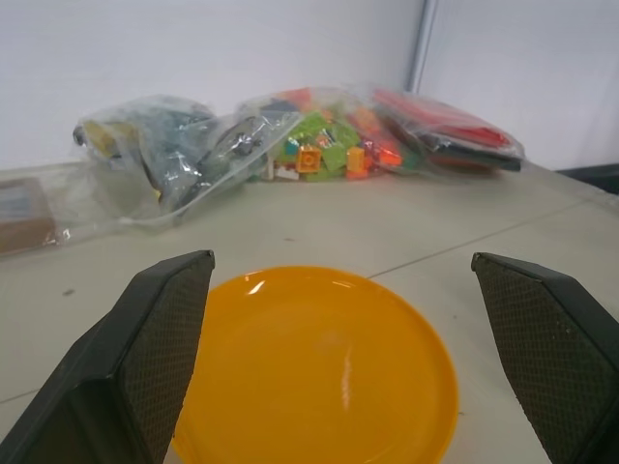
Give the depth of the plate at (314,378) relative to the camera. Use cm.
It's roughly 25.9 cm from the lens.

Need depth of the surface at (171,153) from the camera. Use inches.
Somewhere near 16.7 in.

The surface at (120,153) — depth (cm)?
The camera is 43.7 cm from the surface at (120,153).

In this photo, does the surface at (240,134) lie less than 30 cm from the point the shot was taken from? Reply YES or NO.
NO

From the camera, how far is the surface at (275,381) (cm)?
Depth: 25.4 cm.

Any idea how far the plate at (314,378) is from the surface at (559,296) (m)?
I'd say 0.212 m.

